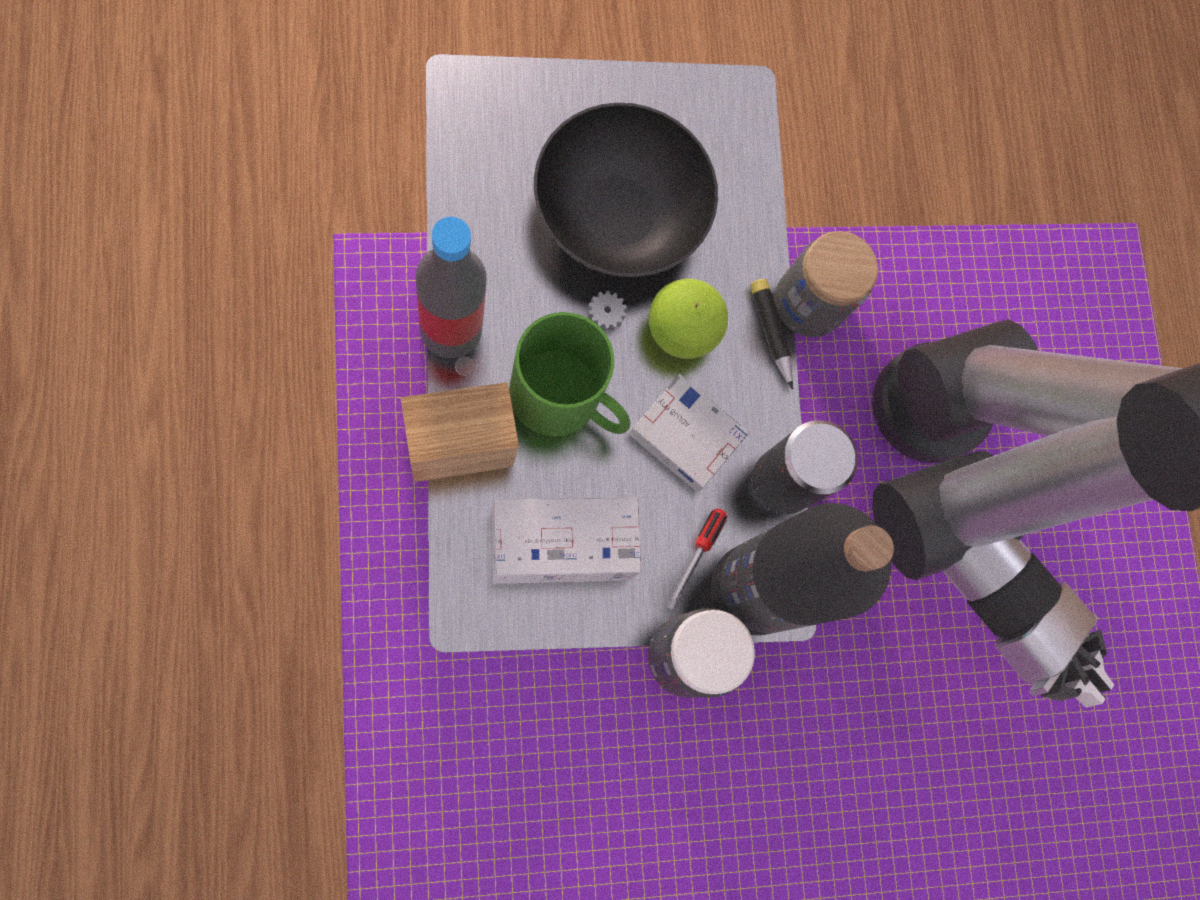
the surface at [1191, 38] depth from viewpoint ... 237.8 cm
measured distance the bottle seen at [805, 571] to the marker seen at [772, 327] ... 36.0 cm
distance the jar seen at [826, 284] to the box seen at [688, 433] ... 18.7 cm
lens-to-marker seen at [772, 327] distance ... 113.3 cm
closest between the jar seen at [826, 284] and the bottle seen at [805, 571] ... the bottle
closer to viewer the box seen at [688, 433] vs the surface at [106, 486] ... the box seen at [688, 433]
